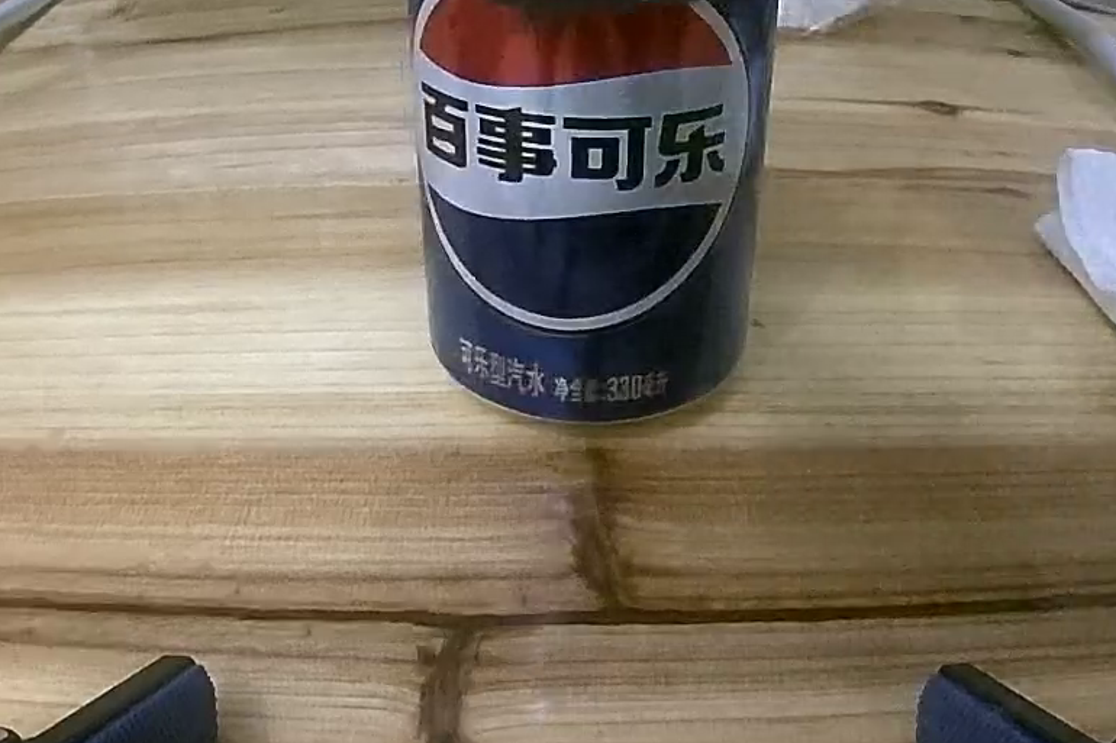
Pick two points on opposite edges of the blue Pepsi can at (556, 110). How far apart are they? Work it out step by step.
Actual size ≈ 6.1 cm
Edge pixels: (412, 110), (765, 110)
Size in pixels = 765 - 412 = 353 px
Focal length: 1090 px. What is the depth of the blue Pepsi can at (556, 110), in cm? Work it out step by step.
Distance from the camera = focal length · actual size / size in pixels = 1090 · 6.1 / 353 = 18.8 cm
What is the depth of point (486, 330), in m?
0.200
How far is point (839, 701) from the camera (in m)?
0.162
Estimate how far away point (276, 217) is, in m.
0.283
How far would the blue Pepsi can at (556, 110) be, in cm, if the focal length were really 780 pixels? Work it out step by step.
Distance from the camera = focal length · actual size / size in pixels = 780 · 6.1 / 353 = 13.5 cm
